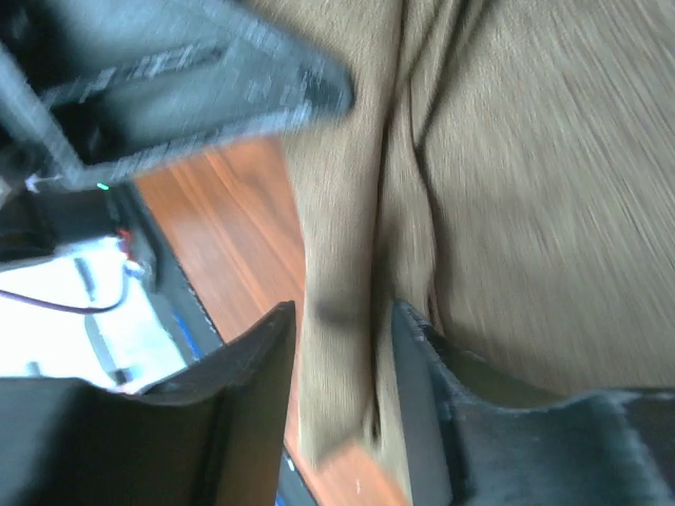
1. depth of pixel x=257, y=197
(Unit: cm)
I'd estimate 22 cm.
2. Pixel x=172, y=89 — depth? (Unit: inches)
Pixel x=172, y=89 sits about 4 in away.
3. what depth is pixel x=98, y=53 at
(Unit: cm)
Pixel x=98, y=53 sits about 10 cm away.
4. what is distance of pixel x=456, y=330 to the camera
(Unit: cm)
Its depth is about 14 cm.
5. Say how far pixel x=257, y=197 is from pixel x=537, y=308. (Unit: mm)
Around 149 mm, point to point.
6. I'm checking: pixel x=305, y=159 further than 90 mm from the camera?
Yes
